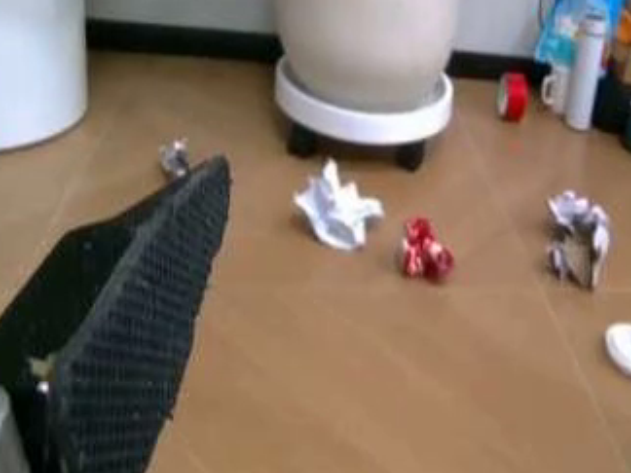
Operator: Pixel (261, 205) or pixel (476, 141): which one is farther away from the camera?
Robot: Pixel (476, 141), I'd say.
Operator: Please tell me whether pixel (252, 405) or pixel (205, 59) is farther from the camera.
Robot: Pixel (205, 59) sits farther back.
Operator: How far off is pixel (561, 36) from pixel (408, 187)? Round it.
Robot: ~0.6 m
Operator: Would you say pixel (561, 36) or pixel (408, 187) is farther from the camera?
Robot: Pixel (561, 36) is the more distant one.
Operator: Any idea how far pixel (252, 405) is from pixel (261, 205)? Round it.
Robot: That's roughly 0.4 m.
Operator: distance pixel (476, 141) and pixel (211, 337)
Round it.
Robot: Close to 0.8 m.
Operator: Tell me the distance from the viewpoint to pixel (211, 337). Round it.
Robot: Approximately 0.9 m.
